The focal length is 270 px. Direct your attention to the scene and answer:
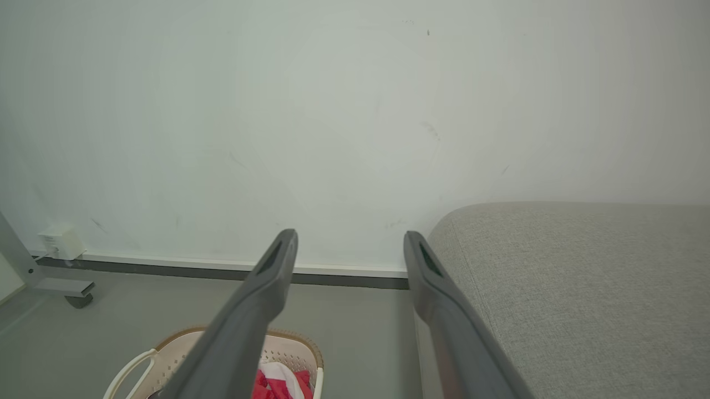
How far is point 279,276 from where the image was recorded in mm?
84

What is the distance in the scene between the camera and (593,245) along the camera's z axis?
0.309 m

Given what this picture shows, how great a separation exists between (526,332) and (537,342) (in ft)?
0.042

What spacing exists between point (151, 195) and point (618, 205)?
3.180ft

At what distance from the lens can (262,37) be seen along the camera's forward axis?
1.590ft

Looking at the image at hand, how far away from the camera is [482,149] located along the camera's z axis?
1.788ft

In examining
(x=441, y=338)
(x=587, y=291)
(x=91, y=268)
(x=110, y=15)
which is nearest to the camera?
(x=441, y=338)

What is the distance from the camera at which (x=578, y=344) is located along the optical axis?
0.719 ft

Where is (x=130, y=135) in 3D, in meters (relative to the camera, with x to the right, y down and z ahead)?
(-0.521, -0.200, 0.608)

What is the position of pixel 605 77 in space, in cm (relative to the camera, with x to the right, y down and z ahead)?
(45.4, -25.8, 45.4)

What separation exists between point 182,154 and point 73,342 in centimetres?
54.2

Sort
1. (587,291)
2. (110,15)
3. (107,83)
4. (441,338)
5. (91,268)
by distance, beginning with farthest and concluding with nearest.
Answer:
1. (91,268)
2. (107,83)
3. (110,15)
4. (587,291)
5. (441,338)

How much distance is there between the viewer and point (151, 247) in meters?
0.780

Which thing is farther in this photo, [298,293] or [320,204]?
[298,293]

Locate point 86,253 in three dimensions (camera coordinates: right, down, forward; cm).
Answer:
(-84.4, 10.3, 81.2)

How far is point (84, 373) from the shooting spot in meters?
0.555

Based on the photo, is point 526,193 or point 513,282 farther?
point 526,193

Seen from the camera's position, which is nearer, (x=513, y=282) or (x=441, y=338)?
(x=441, y=338)

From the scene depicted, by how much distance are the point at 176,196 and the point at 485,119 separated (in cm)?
73.9

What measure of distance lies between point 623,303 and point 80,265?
1286 millimetres

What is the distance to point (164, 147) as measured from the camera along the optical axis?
2.018 ft

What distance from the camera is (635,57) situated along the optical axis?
0.431 metres

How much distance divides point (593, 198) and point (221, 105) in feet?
2.709
